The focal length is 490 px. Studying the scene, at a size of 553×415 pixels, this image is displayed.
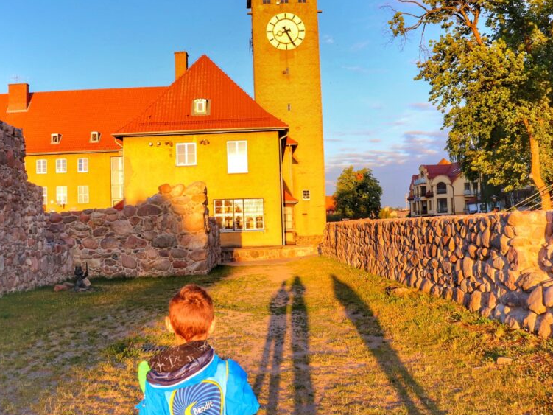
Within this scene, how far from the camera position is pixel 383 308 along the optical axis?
8.72 metres

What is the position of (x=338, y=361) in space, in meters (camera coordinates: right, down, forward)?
(0.72, 1.80, 5.81)

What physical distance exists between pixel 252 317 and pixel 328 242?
49.9 ft

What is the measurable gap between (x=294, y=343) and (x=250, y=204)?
1853 centimetres

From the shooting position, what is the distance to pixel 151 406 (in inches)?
91.7

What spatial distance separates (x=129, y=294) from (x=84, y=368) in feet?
19.6

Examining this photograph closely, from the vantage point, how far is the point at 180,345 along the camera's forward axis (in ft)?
7.71

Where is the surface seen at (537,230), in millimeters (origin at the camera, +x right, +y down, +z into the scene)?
(3494, 300, 6747)

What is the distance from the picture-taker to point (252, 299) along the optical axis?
1061cm

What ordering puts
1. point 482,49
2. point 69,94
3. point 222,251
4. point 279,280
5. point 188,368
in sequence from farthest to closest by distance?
point 69,94 → point 222,251 → point 482,49 → point 279,280 → point 188,368

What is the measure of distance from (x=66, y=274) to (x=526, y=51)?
1890 cm

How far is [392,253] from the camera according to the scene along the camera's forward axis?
1284 centimetres

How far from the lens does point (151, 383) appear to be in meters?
2.31

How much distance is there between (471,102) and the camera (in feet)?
61.4

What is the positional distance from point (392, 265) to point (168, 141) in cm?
1586

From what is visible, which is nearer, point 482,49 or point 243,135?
point 482,49

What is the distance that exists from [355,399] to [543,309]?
2788mm

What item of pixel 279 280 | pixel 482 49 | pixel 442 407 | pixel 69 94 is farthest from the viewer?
pixel 69 94

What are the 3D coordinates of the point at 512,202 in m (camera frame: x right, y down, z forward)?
(16.10, -0.38, 34.13)

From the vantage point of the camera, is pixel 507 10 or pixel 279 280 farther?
pixel 507 10

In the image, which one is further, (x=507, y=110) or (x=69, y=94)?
(x=69, y=94)

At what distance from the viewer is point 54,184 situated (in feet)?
137

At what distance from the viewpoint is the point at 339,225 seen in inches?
824
